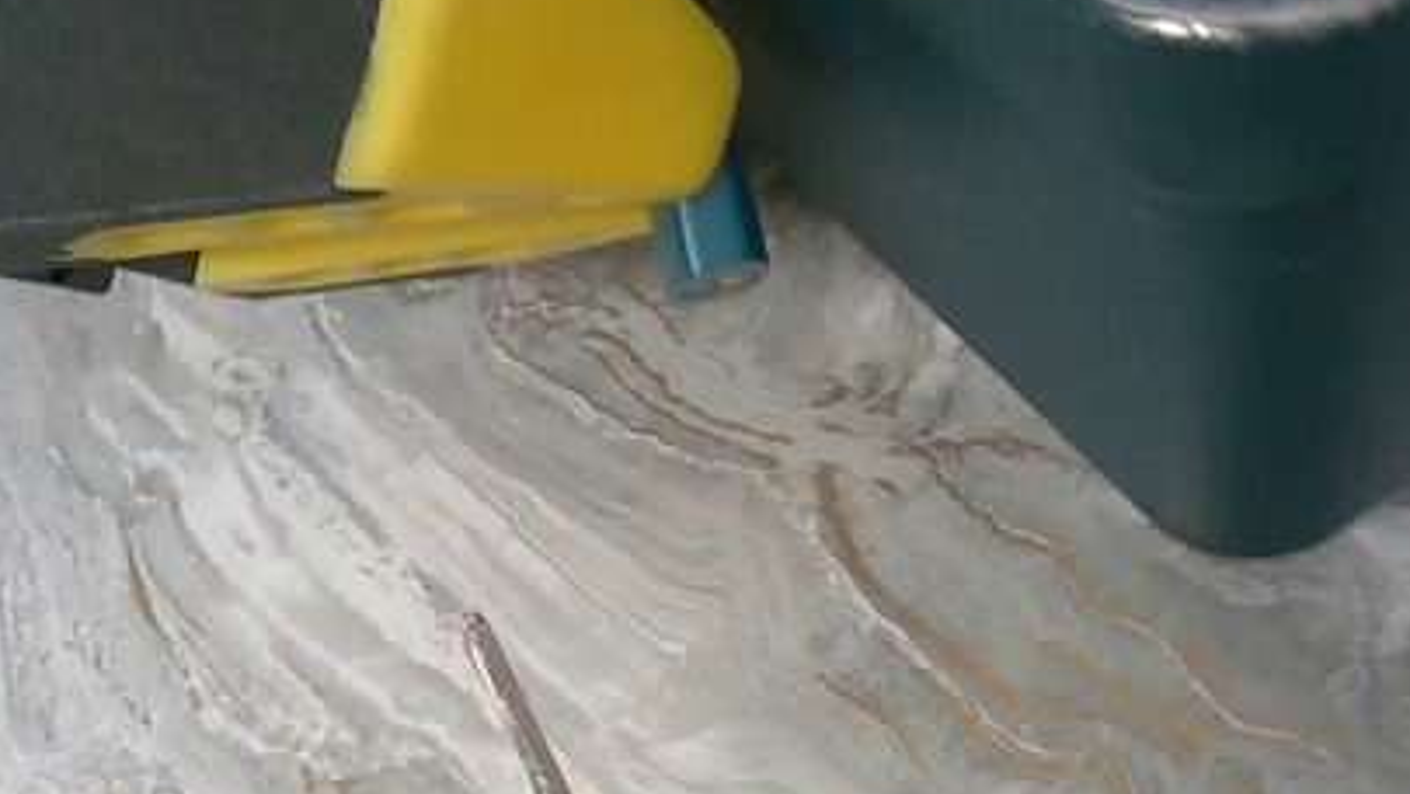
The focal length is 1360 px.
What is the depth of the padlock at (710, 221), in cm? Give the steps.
Real size: about 1.0 cm
Edges: (657, 234), (755, 212)
Size in pixels = sqrt((755 - 657)^2 + (234 - 212)^2) = 100 px
Depth = focal length * real size / size in pixels = 1360 * 1.0 / 100 = 13.6 cm
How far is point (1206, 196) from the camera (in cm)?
8.8
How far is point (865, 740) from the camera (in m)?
0.17
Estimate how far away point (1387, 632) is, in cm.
14.8
